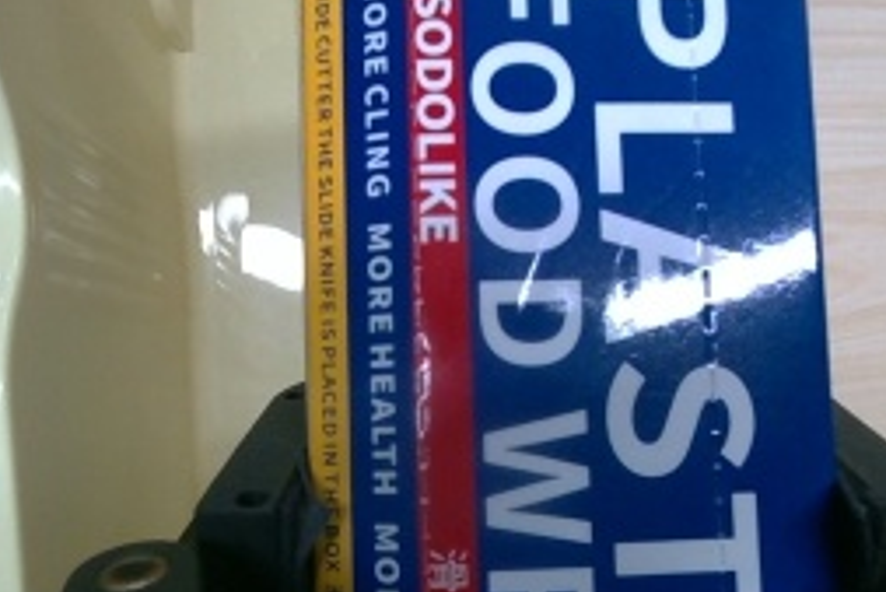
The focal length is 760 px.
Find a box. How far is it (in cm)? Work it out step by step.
Position in the image: (572, 443)
Endpoints: (308, 385), (823, 375)
Span in the image = sqrt((823 - 308)**2 + (385 - 375)**2) = 515 px
Real span ~ 5.5 cm
Depth = focal length * real span / span in the image = 760 * 5.5 / 515 = 8.1 cm
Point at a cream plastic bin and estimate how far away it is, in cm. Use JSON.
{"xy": [124, 57], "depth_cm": 26.5}
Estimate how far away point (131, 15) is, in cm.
27.4
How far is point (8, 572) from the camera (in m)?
0.17
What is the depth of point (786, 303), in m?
0.08
